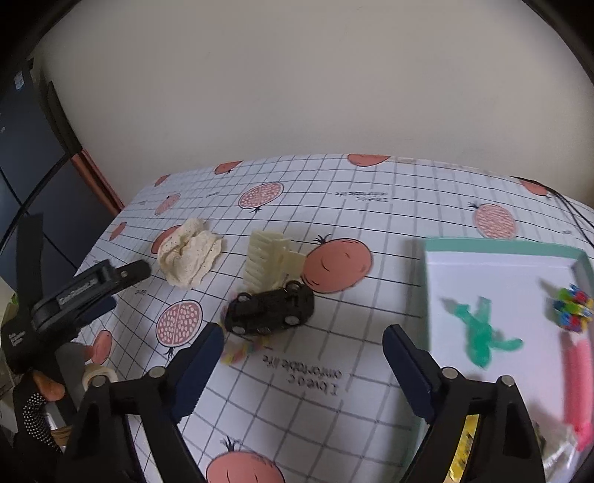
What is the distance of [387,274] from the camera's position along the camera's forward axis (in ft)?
0.647

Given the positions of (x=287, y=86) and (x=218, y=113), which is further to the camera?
(x=218, y=113)

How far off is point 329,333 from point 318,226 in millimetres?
125

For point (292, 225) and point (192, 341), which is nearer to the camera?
point (192, 341)

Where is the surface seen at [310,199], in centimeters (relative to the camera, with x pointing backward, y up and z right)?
(-29.3, 8.3, 1.2)

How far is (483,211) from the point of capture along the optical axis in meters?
0.205

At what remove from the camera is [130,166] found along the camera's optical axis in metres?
0.764

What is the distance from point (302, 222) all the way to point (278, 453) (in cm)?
23.8

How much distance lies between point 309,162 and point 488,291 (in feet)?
1.046

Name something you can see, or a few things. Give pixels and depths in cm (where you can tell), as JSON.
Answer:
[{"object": "colourful ball", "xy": [573, 306]}, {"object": "teal-rimmed white box", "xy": [501, 246]}, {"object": "black toy car", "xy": [270, 310], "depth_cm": 16.8}, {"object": "crumpled cream cloth", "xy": [189, 256], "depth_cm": 24.1}]

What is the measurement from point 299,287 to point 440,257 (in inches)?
5.05

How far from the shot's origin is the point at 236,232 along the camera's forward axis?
29.2 centimetres

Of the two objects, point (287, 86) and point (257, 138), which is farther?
point (257, 138)

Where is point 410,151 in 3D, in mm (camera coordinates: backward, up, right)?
(-319, 187, 183)

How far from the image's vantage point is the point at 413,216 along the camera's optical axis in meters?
0.230

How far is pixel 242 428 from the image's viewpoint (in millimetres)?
144

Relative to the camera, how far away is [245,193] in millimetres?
349

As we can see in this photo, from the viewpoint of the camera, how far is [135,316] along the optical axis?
251 mm
